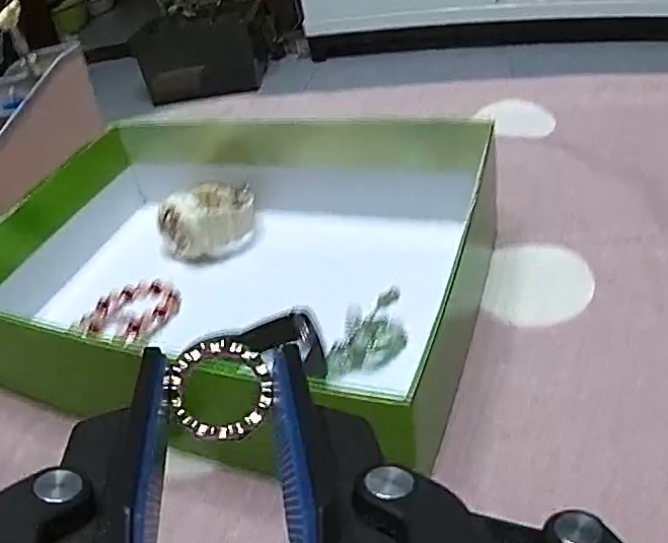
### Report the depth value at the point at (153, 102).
~187.4 centimeters.

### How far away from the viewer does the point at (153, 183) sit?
~46.1 centimeters.

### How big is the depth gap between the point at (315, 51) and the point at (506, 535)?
~183.8 centimeters.

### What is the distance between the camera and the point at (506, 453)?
~26.2 centimeters.

